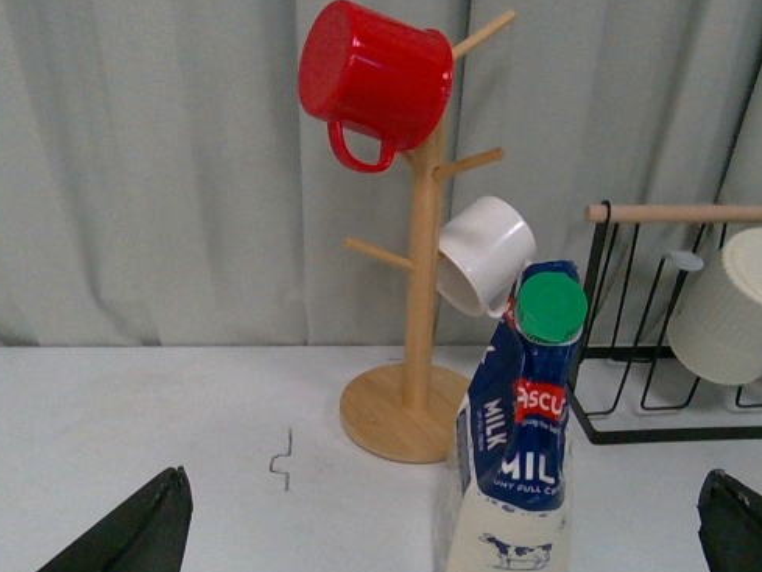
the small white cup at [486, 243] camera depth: 45.0 cm
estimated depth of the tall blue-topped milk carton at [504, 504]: 29.3 cm
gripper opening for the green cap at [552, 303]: 3.0 cm
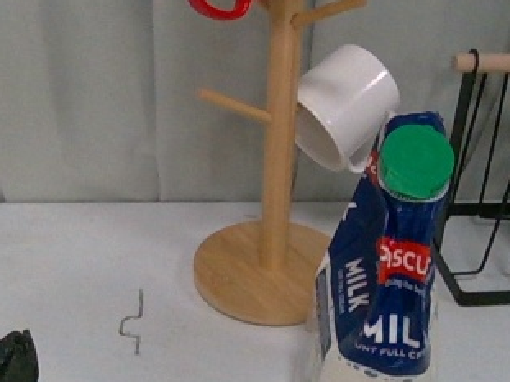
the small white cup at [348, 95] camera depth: 44.9 cm
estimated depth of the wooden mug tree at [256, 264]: 51.9 cm
